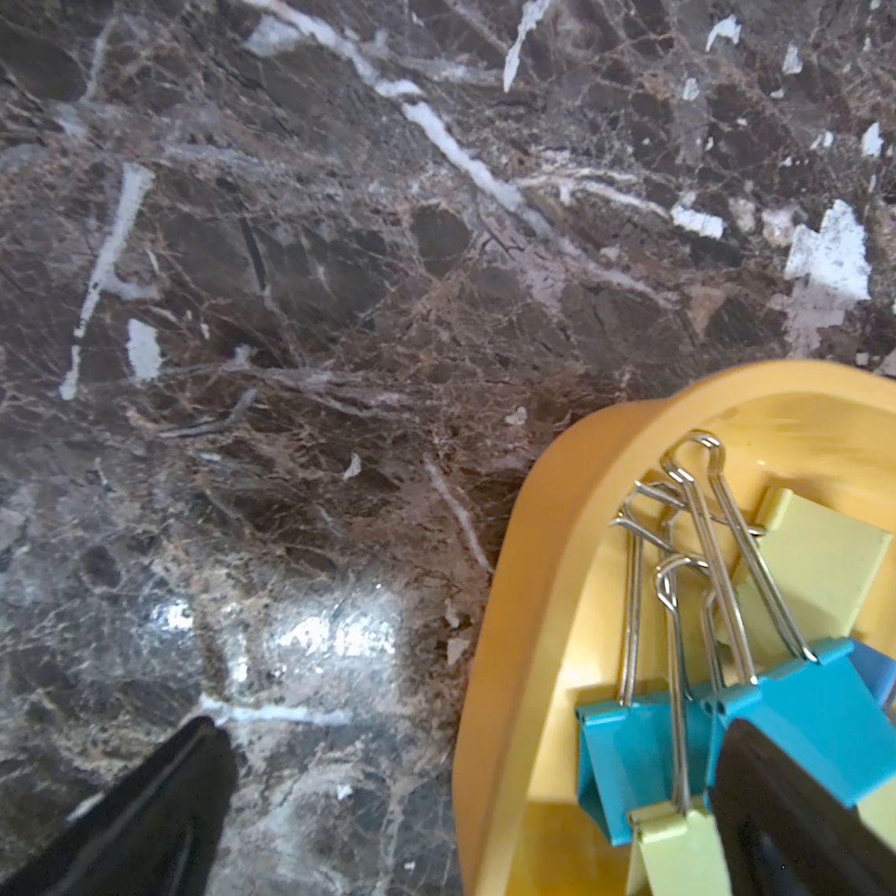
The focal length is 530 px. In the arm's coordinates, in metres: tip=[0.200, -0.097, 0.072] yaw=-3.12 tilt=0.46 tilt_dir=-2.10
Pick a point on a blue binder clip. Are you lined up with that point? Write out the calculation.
Blue binder clip: at (809, 701)
Where the gripper would land: (473, 744)
Gap right in the image ≈ 0.097 m
Gap up in the image ≈ -0.017 m, ignoring height (the point only appears above the landing spot because of the viewpoint)
Image right, in the arm's axes = (cos(yaw), sin(yaw)) = (cos(-3.12), sin(-3.12)) = (-1.000, -0.022)
Image up, in the arm's axes = (-sin(yaw), cos(yaw)) = (0.022, -1.000)
Move = gap right * image right + gap up * image up = 0.097 * (-1.000, -0.022) + (-0.017) * (0.022, -1.000) = (-0.097, 0.015) m
New position = tip + move = (0.200, -0.097) + (-0.097, 0.015) = (0.103, -0.082) m
Distance to move = sqrt((-0.097)^2 + 0.015^2) = 0.098 m
Lined up (within 0.02 m)? 0.098 >= 0.02, so no
